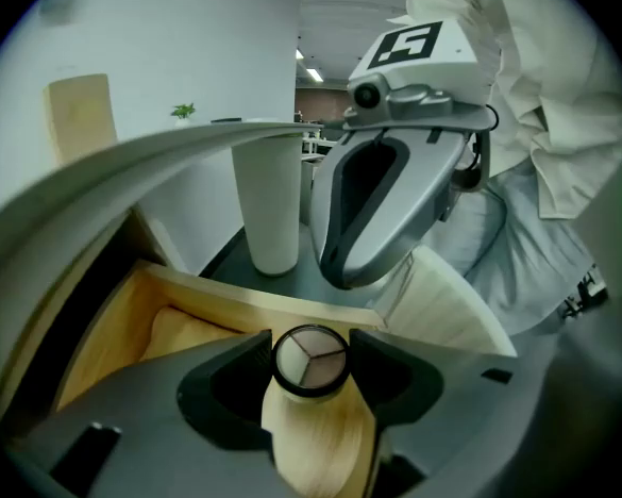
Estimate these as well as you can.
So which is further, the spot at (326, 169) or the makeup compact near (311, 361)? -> The spot at (326, 169) is more distant.
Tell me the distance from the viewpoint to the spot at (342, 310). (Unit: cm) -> About 13.0 cm from the camera.
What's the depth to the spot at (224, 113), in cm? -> 66.2 cm or so.
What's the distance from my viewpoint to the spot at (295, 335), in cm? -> Roughly 7.4 cm from the viewpoint.
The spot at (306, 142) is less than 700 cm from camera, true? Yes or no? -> yes
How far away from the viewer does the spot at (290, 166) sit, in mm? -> That's 551 mm.
